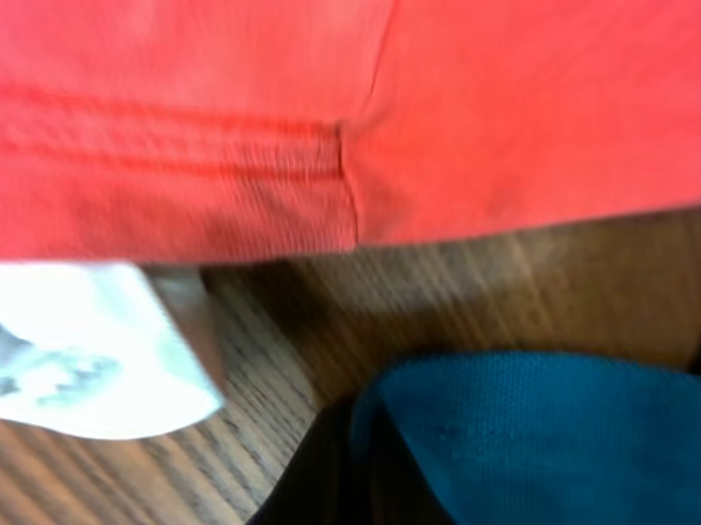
1. which of pixel column 66, row 339 and pixel column 526, row 271 does the camera see from farther away
Pixel column 526, row 271.
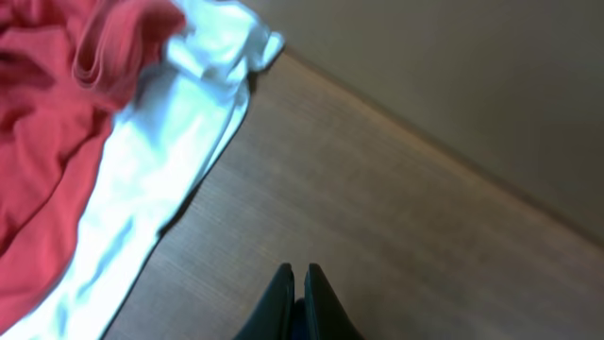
2. which of pixel column 542, row 130 and pixel column 376, row 59 does the camera see from farther away
Pixel column 376, row 59.
